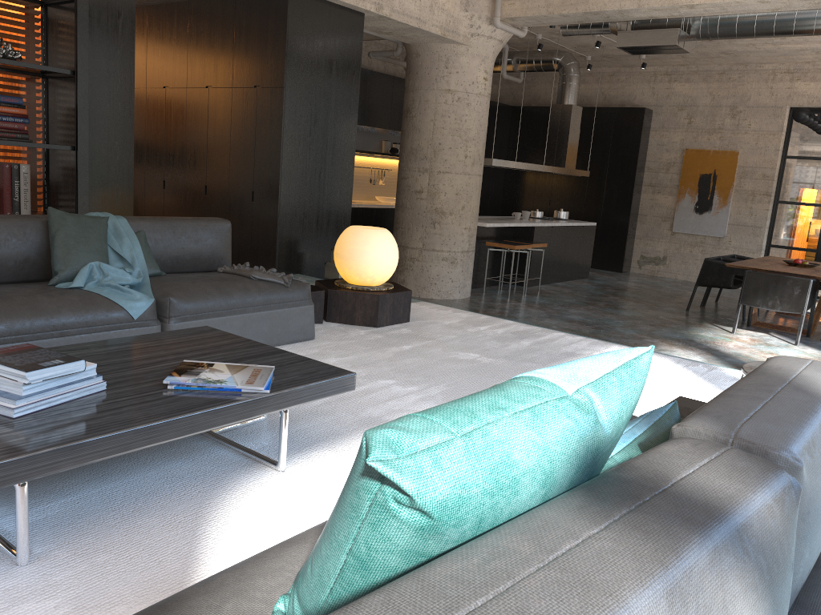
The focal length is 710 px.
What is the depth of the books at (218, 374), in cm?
240.4
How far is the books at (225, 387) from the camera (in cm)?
240.2
